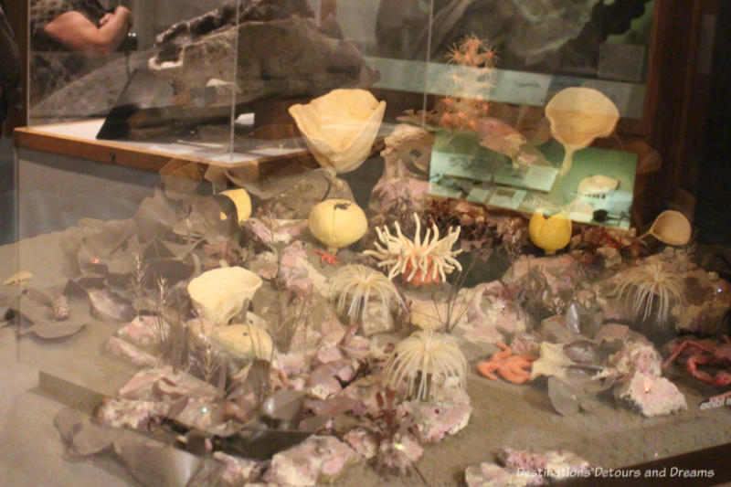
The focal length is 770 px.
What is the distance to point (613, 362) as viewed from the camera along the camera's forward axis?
1566 mm

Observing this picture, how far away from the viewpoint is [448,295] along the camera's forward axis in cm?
177

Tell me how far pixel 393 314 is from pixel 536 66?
2.37ft

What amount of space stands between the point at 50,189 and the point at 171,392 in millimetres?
526

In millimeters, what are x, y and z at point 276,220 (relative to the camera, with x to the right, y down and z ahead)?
(-234, -60, 2025)

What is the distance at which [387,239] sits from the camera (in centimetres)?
183

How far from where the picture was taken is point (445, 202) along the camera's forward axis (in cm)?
201

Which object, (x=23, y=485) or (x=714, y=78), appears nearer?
(x=23, y=485)

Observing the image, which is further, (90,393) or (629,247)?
(629,247)

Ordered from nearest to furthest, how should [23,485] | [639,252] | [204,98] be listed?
[23,485], [204,98], [639,252]

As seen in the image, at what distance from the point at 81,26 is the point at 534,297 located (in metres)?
1.14

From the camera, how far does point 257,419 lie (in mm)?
1204

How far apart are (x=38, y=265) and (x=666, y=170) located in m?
1.42

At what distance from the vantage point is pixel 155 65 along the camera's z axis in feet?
5.00

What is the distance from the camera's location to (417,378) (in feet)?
4.55

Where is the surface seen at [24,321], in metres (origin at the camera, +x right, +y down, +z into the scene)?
(-0.69, 0.16, 1.55)

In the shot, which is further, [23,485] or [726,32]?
[726,32]

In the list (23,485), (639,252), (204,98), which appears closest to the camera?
(23,485)

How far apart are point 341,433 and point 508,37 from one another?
108 cm

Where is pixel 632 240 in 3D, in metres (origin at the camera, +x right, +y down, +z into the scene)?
(0.68, -0.01, 1.95)

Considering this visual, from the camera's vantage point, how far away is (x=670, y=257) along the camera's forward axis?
1.90 meters

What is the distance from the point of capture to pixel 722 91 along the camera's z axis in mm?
1686

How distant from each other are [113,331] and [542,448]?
848 millimetres
